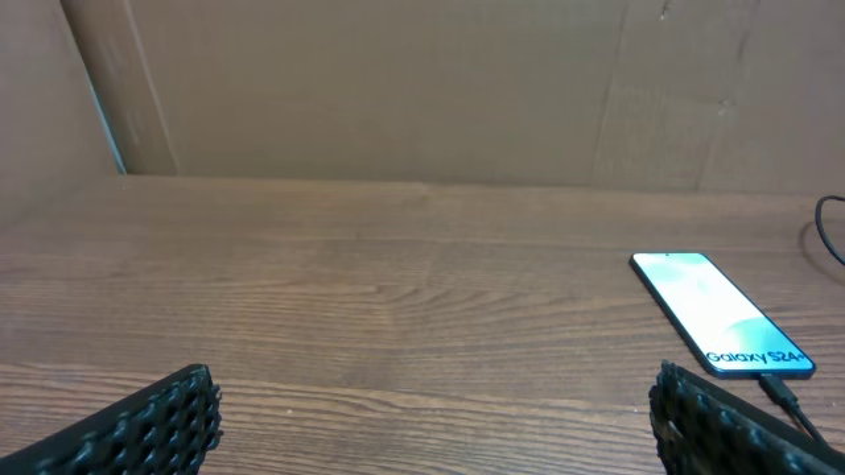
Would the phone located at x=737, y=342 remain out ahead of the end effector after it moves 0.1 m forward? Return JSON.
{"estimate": true}
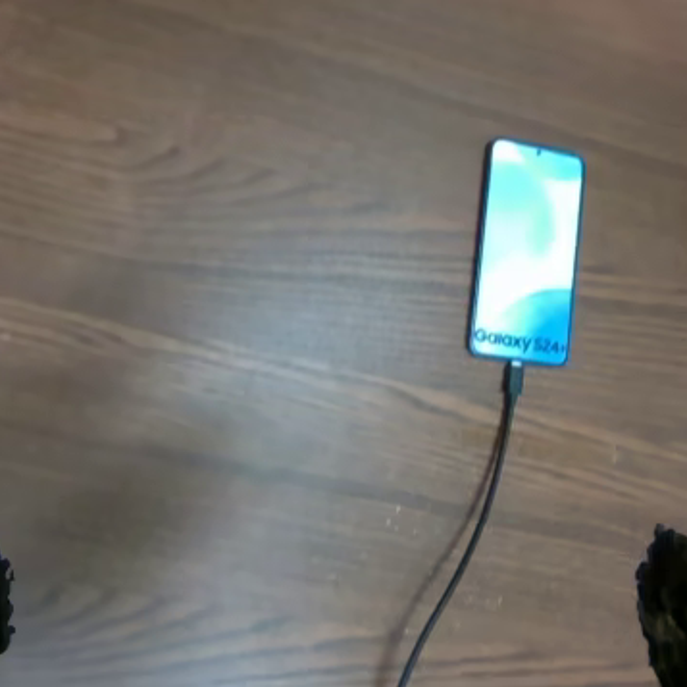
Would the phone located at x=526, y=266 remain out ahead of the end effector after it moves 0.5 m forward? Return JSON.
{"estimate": false}
